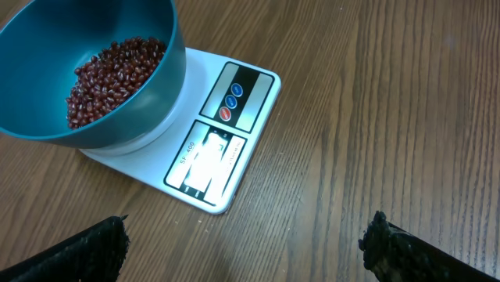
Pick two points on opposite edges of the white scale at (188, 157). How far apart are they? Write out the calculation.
Actual size ≈ 15.0 cm
Edge pixels: (152, 185), (212, 54)
Size in pixels = √((212 - 152)² + (185 - 54)²) = 144 px
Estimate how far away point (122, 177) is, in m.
0.26
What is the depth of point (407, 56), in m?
0.26
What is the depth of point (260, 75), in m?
0.26
